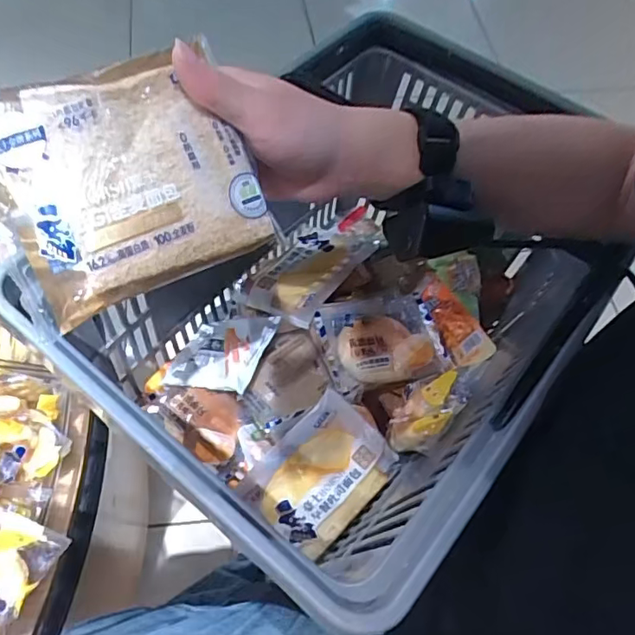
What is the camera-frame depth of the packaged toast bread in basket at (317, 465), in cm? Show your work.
Edges: (370, 423), (271, 525)
True span across the view ≈ 13.1 cm
Span in pixels = √((370 - 271)² + (525 - 423)²) = 142 px
Focal length ≈ 550 px
Depth = focal length × true span / span in pixels = 550 × 13.1 / 142 = 50.7 cm
